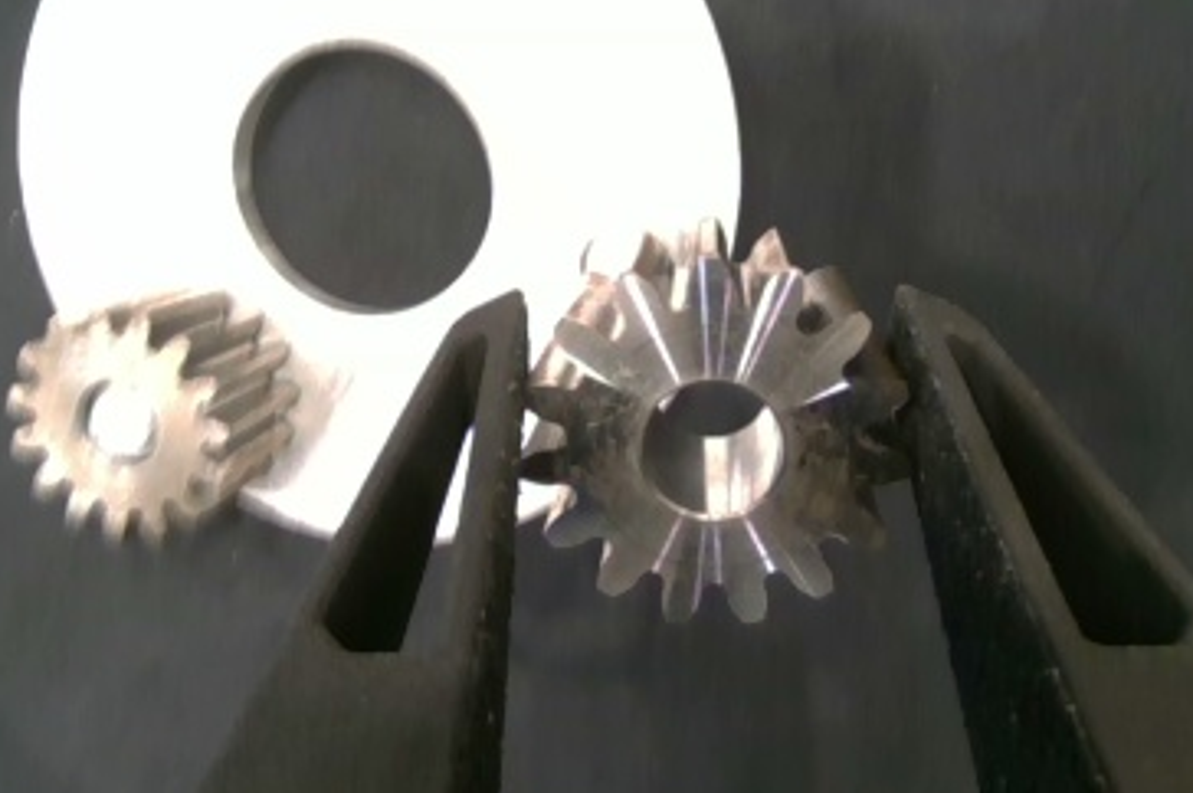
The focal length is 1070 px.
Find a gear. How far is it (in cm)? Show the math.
Location: (152, 404)
Edges: (130, 306), (177, 524)
Apparent size = sqrt((177 - 130)**2 + (524 - 306)**2) = 223 px
Actual size ~ 3.9 cm
Distance = focal length * actual size / apparent size = 1070 * 3.9 / 223 = 18.7 cm
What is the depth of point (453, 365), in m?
0.105
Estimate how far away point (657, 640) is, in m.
0.214
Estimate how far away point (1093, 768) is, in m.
0.068
